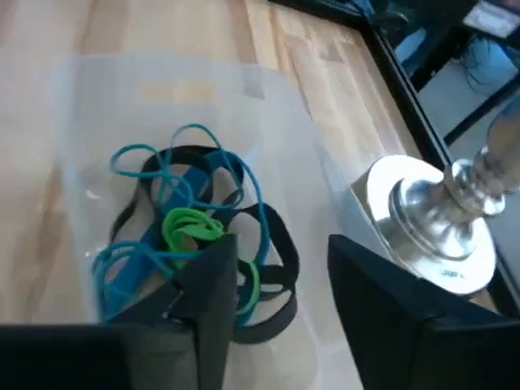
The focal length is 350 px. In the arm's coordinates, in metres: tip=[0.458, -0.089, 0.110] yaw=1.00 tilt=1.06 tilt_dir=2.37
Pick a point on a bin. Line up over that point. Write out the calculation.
Bin: at (108, 99)
Spot straight below the gripper: (205, 349)
Error right in the picture ≈ -0.095 m
Error up in the picture ≈ 0.173 m
Picture right, in the arm's axes = (cos(yaw), sin(yaw)) = (cos(1.00), sin(1.00)) = (0.540, 0.841)
Picture up, in the arm's axes = (-sin(yaw), cos(yaw)) = (-0.841, 0.540)
Move = error right × picture right + error up × picture up = -0.095 × (0.540, 0.841) + 0.173 × (-0.841, 0.540) = (-0.197, 0.014) m
Goal = tip + move = (0.458, -0.089) + (-0.197, 0.014) = (0.261, -0.075) m
Distance to move = √((-0.197)² + 0.014²) = 0.197 m
Lined up before the move (within 0.02 m)? 0.197 ≥ 0.02, so no
